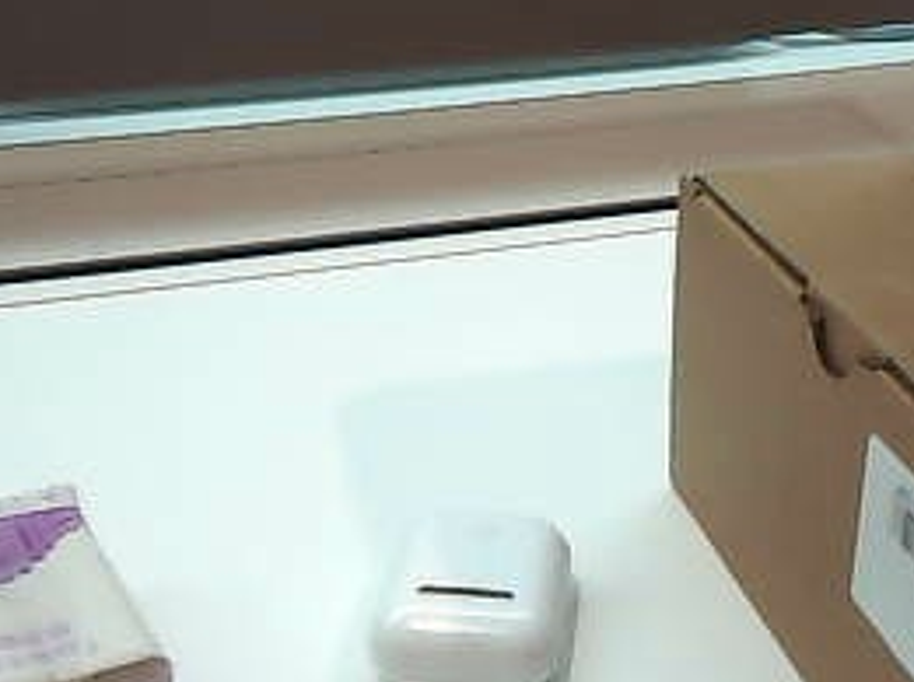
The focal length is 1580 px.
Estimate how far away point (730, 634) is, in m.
0.372
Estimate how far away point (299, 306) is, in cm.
52.3
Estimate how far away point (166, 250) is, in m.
0.562
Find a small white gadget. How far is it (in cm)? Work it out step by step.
Pixel: (478, 606)
Edge pixels: (387, 596), (575, 614)
Size in the image = √((575 − 387)² + (614 − 596)²) = 189 px
Real size ≈ 4.3 cm
Depth = focal length × real size ÷ size in the image = 1580 × 4.3 ÷ 189 = 35.9 cm
